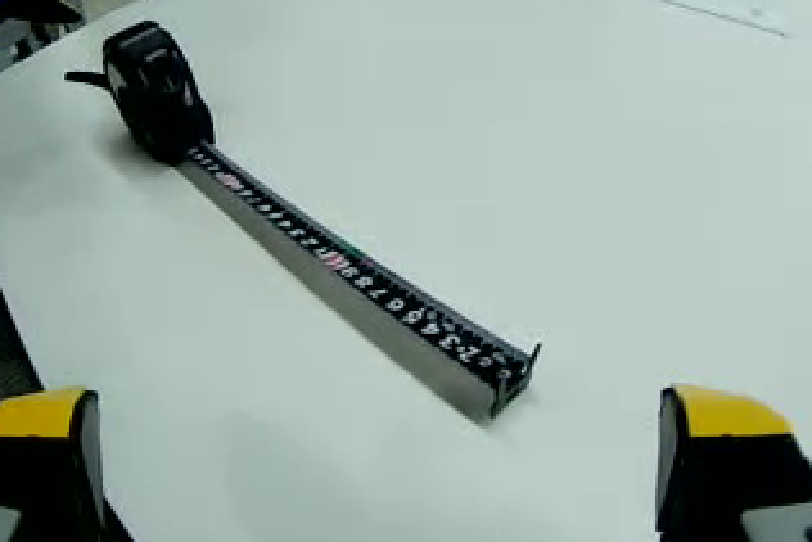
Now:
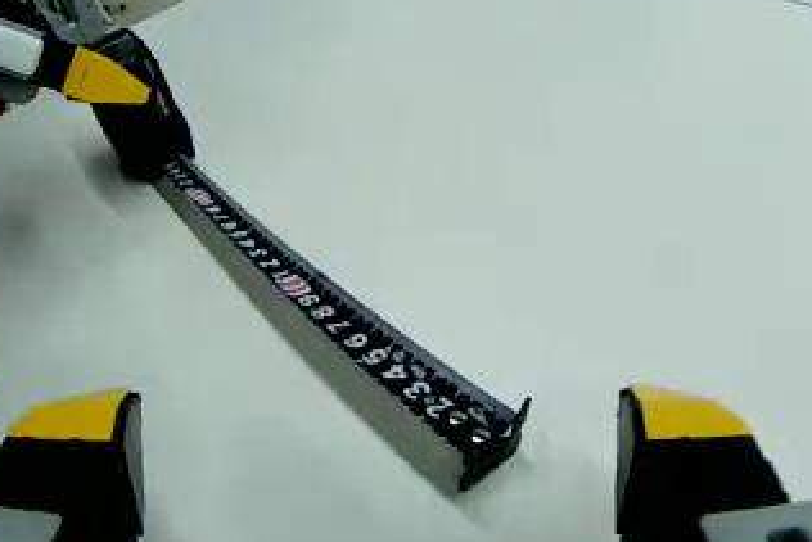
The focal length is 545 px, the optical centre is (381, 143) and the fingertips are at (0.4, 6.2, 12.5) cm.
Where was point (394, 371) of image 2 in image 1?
[429, 327]
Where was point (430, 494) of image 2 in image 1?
[459, 421]
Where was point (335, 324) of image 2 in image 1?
[375, 291]
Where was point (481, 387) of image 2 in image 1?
[501, 337]
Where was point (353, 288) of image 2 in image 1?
[384, 262]
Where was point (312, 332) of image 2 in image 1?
[356, 299]
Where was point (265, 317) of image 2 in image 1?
[310, 289]
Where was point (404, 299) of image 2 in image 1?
[427, 271]
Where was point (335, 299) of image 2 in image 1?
[371, 271]
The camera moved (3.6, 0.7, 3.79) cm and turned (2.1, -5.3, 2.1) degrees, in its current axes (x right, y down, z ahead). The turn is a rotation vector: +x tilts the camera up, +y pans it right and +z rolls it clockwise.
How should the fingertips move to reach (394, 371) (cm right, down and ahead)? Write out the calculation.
Same point in image 1: (429, 327)
Lens distortion: small
Without the rotation = (429, 327) rotated by (-2.1, 5.3, -2.1) degrees = (489, 349)
Parallax in x = 489 − 394 = 95 px
Pixels from centre = 489 − 381 = 108 px
Depth = (focal length × move right − pixels from centre × move ahead) / parallax = (545 × 3.6 − 108 × 3.79) / 95 = (1962 − 409.32) / 95 = 1552.68 / 95 = 16.3 cm
Right of the camera ≈ 0.4 cm
Down from the camera ≈ 7.3 cm
From the fingertips = (right, down, depth) − fingertips = (0.4, 7.3, 16.3) − (0.4, 6.2, 12.5) = (0.0, 1.1, 3.8) cm
Is that point where the fingertips would close? no
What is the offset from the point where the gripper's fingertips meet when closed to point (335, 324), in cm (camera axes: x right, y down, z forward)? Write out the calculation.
Same point in image 1: (375, 291)
Lens distortion: small
Without the rotation = (375, 291) rotated by (-2.1, 5.3, -2.1) degrees = (432, 312)
Parallax in x = 432 − 335 = 97 px
Pixels from centre = 432 − 381 = 51 px
Depth = (focal length × move right − pixels from centre × move ahead) / parallax = (545 × 3.6 − 51 × 3.79) / 97 = (1962 − 193.29) / 97 = 1768.71 / 97 = 18.2 cm
Right of the camera ≈ -1.6 cm
Down from the camera ≈ 6.3 cm
From the fingertips = (right, down, depth) − fingertips = (-1.6, 6.3, 18.2) − (0.4, 6.2, 12.5) = (-2.0, 0.1, 5.7) cm
Is that point where the fingertips would close? no
